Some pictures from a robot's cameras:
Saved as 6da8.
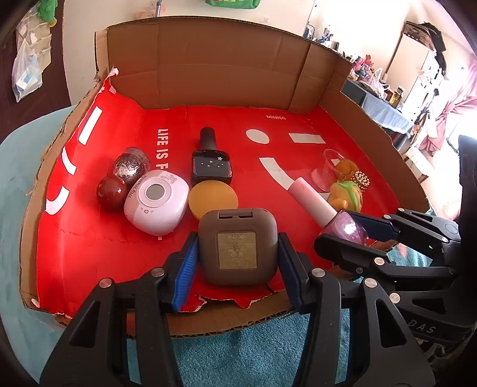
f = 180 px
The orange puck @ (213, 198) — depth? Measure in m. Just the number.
0.136
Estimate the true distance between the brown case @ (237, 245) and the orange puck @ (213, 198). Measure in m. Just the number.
0.045
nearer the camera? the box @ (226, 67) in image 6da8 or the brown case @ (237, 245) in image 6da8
brown case
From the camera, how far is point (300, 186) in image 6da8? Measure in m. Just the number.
0.136
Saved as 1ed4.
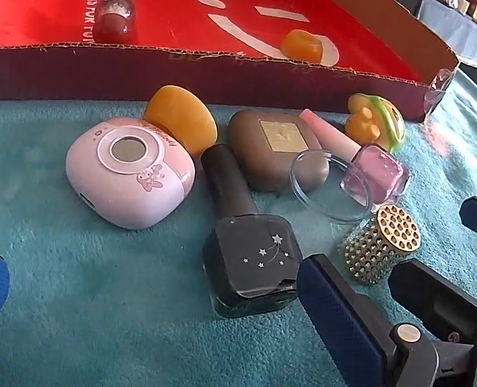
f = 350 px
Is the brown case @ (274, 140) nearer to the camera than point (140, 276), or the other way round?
point (140, 276)
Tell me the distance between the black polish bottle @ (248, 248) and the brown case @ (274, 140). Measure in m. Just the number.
0.068
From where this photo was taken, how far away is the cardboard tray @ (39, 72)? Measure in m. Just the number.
0.147
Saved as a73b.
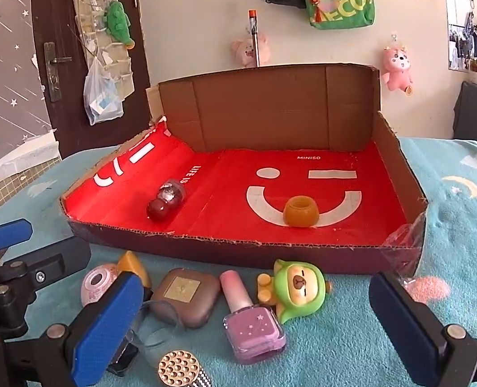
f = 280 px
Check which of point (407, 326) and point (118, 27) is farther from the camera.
point (118, 27)
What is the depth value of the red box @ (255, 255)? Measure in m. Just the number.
0.210
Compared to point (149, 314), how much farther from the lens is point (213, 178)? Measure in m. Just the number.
0.183
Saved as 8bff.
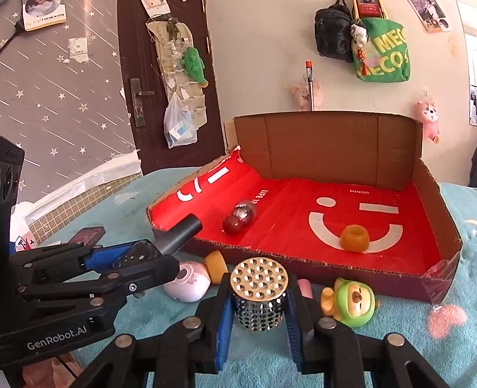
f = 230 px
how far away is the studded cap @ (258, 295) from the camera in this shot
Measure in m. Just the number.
0.089
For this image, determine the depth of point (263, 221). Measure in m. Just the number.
0.328
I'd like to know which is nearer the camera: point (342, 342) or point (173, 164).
point (342, 342)
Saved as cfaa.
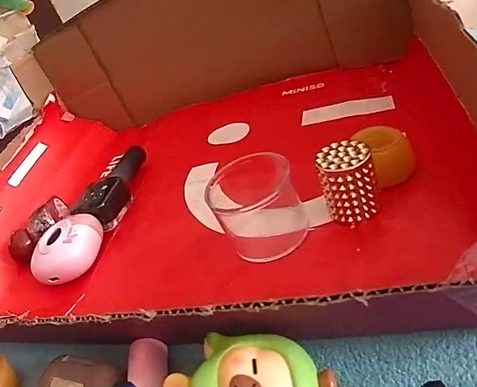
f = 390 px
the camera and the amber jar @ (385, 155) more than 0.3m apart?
No
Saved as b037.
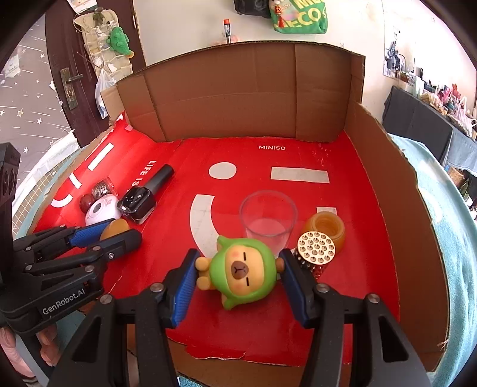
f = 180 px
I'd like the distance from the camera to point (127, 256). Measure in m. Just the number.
0.143
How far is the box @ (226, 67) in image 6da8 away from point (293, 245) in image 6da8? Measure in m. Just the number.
0.235
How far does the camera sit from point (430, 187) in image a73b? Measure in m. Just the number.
0.295
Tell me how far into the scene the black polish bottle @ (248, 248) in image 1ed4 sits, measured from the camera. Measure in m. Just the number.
0.127
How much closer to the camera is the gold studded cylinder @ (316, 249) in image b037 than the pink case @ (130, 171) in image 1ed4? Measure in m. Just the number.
0.024
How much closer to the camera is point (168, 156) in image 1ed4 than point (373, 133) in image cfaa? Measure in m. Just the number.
0.055
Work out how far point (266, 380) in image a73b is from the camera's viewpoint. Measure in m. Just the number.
0.142
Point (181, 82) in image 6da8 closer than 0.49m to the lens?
Yes
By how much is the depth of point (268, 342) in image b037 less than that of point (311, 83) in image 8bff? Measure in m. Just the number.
1.101
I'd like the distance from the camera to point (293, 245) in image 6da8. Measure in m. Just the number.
0.146
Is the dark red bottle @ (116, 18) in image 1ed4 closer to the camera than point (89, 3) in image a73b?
Yes
